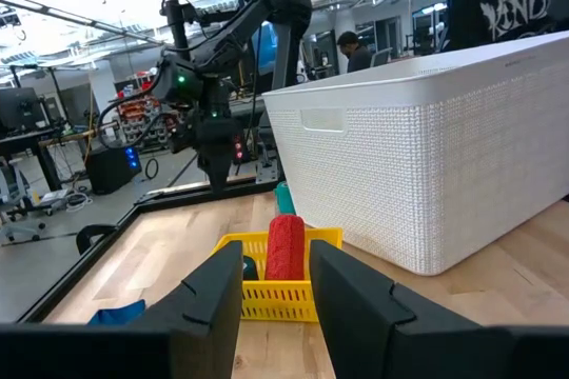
What is the Euclidean distance from the gripper fingertips to the basket near 277,299? -> 25.3cm.
is the white perforated bin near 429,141 left of the jaws
True or false? -> False.
How far back from the lens is the white perforated bin? -> 30.5cm.
